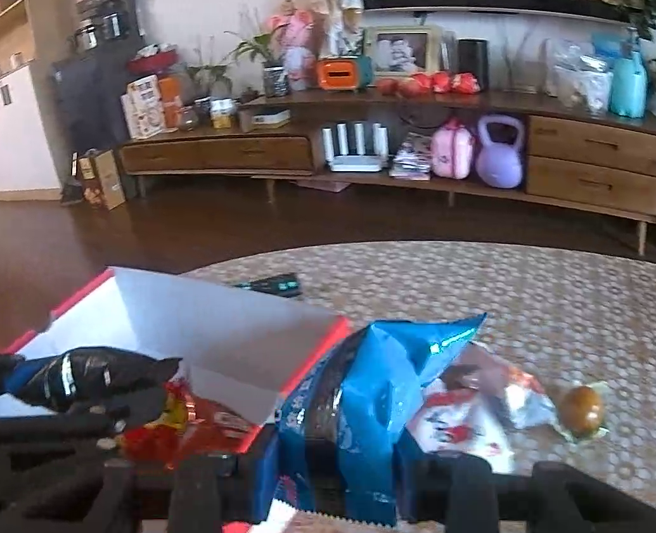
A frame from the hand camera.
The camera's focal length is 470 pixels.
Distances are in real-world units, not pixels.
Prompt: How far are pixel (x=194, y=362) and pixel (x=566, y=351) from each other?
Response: About 37.9 centimetres, straight-line.

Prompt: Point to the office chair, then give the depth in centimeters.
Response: I'd need a view that shows the office chair, and this one doesn't.

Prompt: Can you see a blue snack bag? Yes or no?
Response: Yes

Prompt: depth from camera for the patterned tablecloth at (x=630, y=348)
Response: Somewhere near 41.7 centimetres.

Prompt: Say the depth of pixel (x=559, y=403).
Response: That's 37.2 centimetres.

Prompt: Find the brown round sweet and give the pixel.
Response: (x=584, y=407)

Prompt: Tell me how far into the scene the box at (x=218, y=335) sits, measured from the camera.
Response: Somewhere near 42.7 centimetres.

